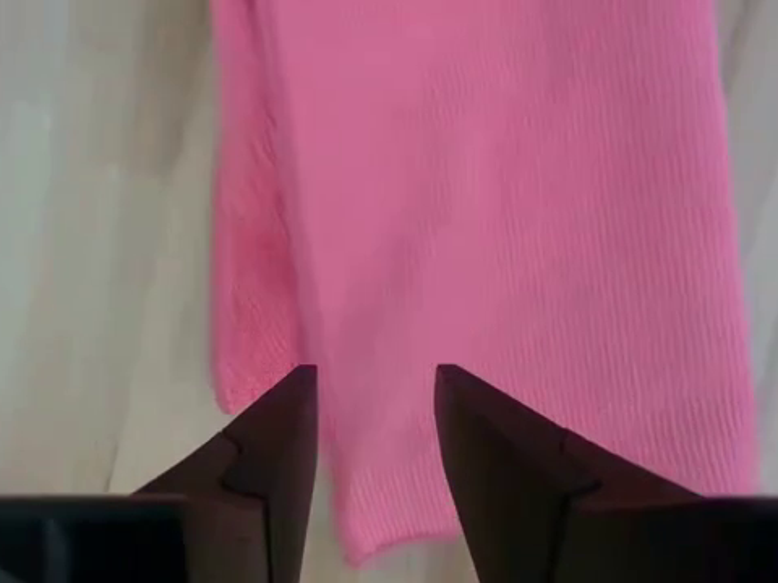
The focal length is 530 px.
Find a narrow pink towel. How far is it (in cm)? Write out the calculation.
Pixel: (477, 216)
Opposite edges: (217, 282), (738, 279)
Size in pixels = √((738 − 217)² + (282 − 279)²) = 521 px
Physical size ≈ 15.8 cm
Distance = focal length × physical size / size in pixels = 530 × 15.8 / 521 = 16.1 cm
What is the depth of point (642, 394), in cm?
15.7
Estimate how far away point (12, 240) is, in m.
0.181
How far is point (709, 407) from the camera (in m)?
0.153
